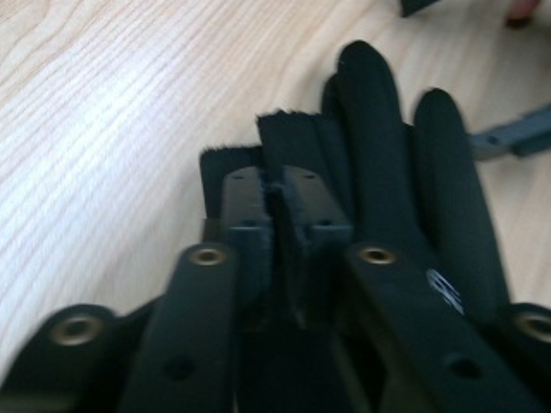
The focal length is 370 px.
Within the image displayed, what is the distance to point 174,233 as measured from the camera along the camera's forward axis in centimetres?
12.9

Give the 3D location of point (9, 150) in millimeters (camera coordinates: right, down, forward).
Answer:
(-93, -19, 121)

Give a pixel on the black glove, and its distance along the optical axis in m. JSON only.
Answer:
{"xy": [412, 162], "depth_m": 0.139}

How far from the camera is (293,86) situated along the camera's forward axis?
165 millimetres

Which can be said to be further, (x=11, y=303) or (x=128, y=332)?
(x=11, y=303)

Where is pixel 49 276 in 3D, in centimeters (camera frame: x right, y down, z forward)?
(-7.3, 2.2, 11.3)

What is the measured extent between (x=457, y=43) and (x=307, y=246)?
0.177m

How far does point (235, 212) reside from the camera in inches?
3.46

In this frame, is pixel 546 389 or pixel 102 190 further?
pixel 102 190

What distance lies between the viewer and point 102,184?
0.127 m

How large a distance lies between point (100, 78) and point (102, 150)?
0.031m

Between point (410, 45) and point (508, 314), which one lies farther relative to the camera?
point (410, 45)

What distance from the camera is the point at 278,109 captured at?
0.520ft

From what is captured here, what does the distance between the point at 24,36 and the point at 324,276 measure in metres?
0.145

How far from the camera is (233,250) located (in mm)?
78

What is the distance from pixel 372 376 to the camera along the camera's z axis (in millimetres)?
68

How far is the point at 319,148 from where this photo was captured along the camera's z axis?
0.137m

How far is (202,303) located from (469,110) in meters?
0.178
